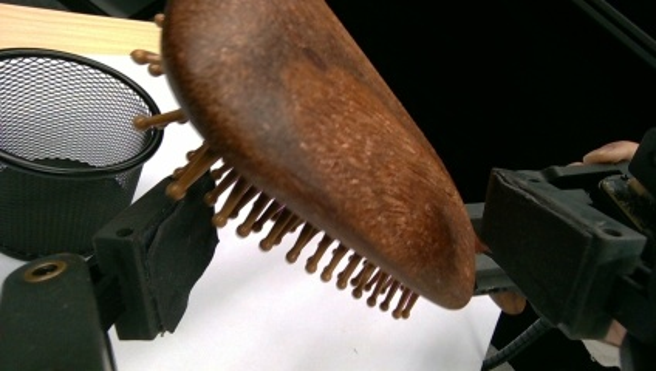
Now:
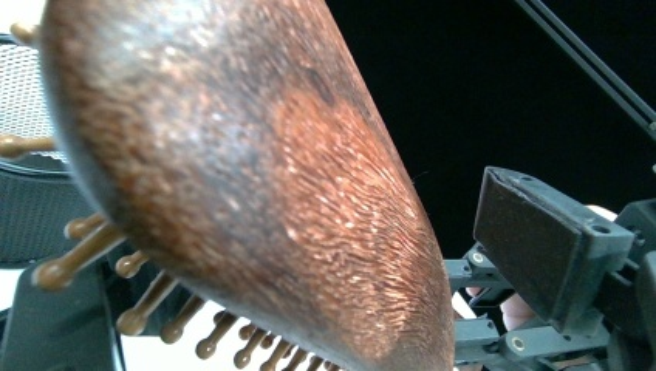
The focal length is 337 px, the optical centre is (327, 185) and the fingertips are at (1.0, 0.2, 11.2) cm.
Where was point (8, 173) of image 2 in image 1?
[41, 173]
